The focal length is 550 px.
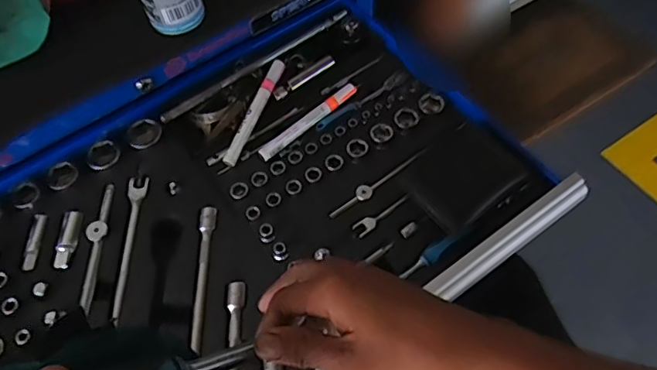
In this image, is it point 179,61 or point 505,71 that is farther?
point 505,71

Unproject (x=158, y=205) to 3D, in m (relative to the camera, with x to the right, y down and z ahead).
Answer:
(-0.192, 0.023, 0.621)

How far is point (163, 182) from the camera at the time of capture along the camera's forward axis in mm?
636

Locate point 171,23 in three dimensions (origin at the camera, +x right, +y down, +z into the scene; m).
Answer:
(-0.179, -0.184, 0.628)

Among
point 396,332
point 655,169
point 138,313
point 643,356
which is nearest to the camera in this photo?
point 396,332

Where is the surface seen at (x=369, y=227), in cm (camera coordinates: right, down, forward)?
(4.4, 4.5, 58.6)

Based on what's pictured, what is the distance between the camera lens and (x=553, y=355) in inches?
13.25

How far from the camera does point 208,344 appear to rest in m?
0.532

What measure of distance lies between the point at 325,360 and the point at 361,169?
0.310 meters

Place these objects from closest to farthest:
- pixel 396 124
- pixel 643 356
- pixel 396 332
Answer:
pixel 396 332, pixel 396 124, pixel 643 356

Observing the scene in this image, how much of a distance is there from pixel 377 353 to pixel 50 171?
49.0 centimetres

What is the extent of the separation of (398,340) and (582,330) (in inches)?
78.02

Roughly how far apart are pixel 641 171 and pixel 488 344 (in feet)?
5.398

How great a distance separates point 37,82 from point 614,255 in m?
1.799

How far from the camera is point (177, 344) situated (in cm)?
53.4

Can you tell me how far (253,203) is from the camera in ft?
1.984

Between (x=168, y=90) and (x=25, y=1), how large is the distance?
0.593ft

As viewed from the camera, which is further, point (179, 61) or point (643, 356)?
point (643, 356)

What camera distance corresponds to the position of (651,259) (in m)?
1.715

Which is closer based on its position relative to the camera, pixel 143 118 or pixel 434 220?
pixel 434 220

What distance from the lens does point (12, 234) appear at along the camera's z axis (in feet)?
1.975

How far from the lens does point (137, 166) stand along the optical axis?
648 mm

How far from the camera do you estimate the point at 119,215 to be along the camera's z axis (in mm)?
617
